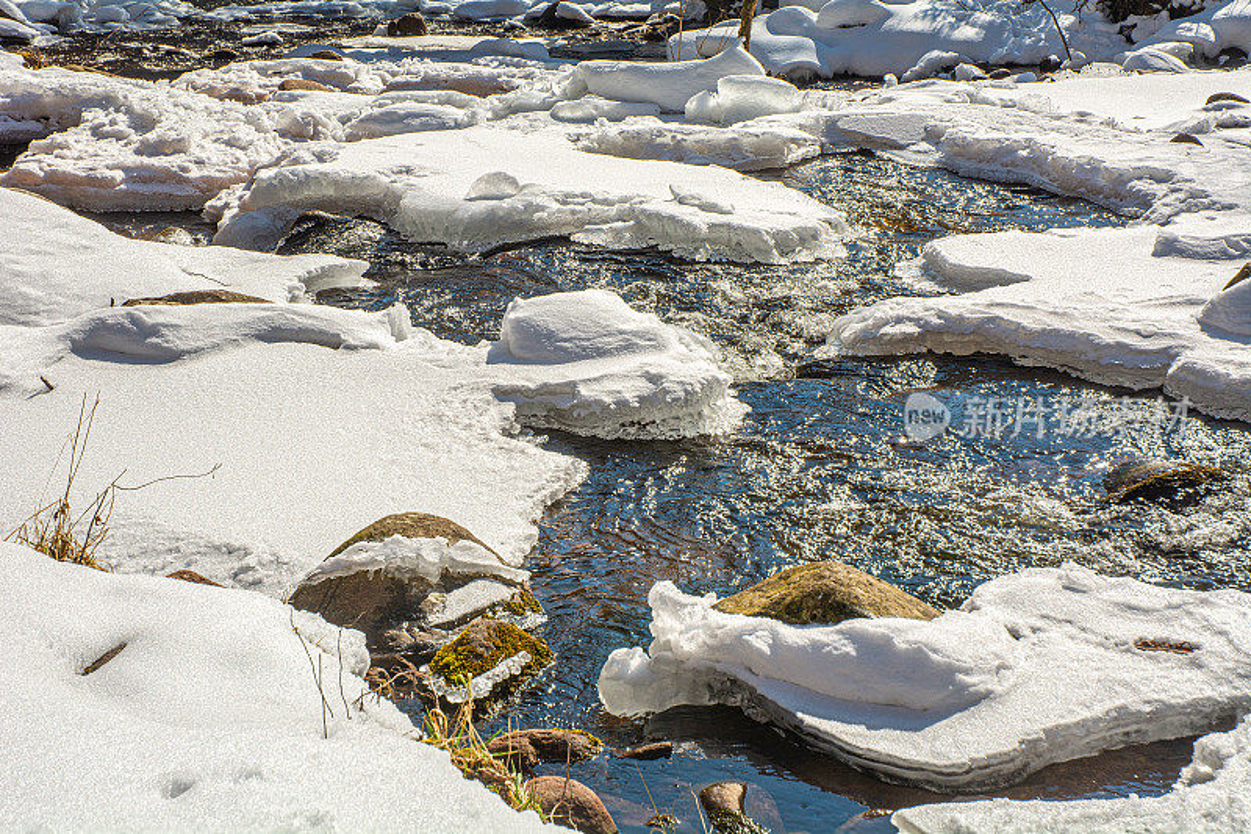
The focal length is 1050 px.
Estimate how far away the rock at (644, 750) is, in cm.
277.9
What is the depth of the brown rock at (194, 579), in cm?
321.5
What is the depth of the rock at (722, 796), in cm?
257.0
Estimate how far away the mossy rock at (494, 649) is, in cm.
316.8
